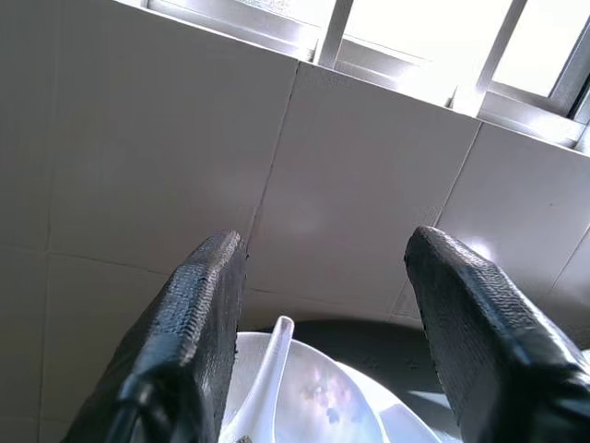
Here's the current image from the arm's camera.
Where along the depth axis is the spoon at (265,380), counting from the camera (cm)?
Around 24.8 cm
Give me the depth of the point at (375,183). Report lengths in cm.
Around 37.3 cm
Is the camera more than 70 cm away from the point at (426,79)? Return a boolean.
False
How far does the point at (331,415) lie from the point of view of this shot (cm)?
Around 25.9 cm
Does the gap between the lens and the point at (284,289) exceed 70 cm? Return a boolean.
False
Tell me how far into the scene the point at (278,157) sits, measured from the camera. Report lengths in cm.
Around 35.0 cm
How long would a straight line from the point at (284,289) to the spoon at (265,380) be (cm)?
Around 16.2 cm
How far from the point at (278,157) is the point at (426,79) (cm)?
Around 20.7 cm
